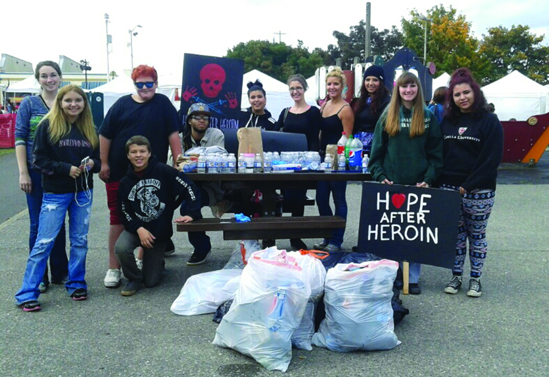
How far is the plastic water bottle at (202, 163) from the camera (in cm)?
480.1
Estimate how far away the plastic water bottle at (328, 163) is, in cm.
513.3
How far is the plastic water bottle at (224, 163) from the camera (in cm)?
484.4
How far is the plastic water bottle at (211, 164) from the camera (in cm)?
483.6
